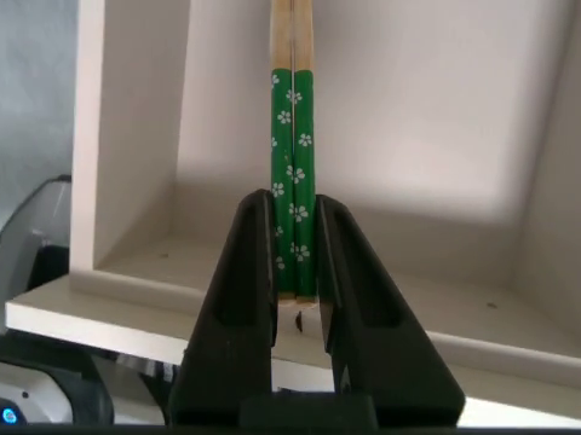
> The point at [86, 270] is how far from the camera (centimetres)? Write numbers in words.
twenty-six centimetres
> For this image, is the point at [471, 331] less than 10 centimetres away from the camera?
nope
> What's the camera depth reading for the point at [245, 132] (centimetres)? Write numbers in words.
thirty-eight centimetres
> Estimate the camera's range to the point at [114, 96]. I need it in centimetres. Write numbers in words.
twenty-eight centimetres
> The point at [220, 39] or the point at [5, 58]: which one is nearer the camera?
the point at [220, 39]
